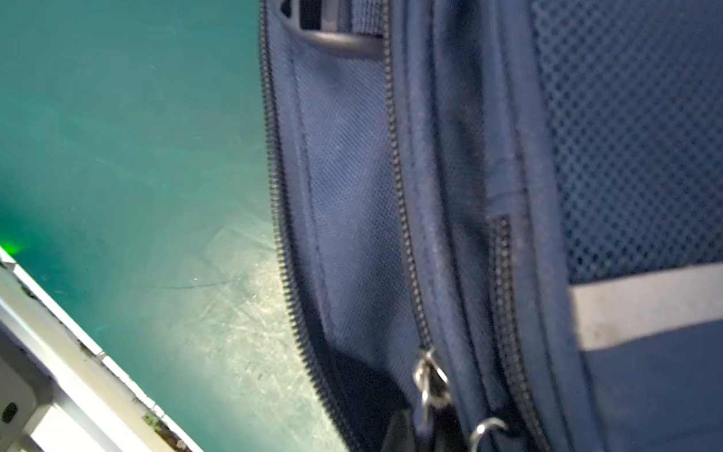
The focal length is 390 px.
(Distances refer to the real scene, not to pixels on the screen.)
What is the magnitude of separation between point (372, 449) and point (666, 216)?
0.324 feet

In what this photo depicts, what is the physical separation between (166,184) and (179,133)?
0.084 feet

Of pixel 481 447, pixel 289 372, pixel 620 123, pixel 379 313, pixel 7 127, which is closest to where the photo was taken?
pixel 620 123

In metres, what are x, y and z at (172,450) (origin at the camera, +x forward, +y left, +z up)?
(0.211, 0.095, -0.107)

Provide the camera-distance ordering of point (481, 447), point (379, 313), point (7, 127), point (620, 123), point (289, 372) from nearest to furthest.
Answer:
point (620, 123) → point (481, 447) → point (379, 313) → point (289, 372) → point (7, 127)

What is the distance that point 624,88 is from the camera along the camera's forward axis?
61 mm

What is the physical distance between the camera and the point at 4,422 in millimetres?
219

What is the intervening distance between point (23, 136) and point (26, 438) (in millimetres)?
150

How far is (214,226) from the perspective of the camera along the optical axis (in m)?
0.21

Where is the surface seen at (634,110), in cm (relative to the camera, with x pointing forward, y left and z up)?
(6.1, -4.6, 1.8)

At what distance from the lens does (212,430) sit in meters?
0.21

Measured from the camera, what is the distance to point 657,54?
0.06 metres

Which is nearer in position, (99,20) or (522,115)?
(522,115)

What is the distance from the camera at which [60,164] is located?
0.23 meters

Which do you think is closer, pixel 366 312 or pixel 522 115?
pixel 522 115

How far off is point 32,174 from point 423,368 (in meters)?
0.24

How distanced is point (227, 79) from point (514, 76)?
0.590 feet

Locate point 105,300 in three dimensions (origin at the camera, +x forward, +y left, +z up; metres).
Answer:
(0.221, 0.133, -0.037)

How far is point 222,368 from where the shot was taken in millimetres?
207

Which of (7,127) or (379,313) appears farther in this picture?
(7,127)

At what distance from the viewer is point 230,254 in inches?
8.15

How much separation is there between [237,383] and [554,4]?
20.3cm

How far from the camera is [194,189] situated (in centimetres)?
21.2
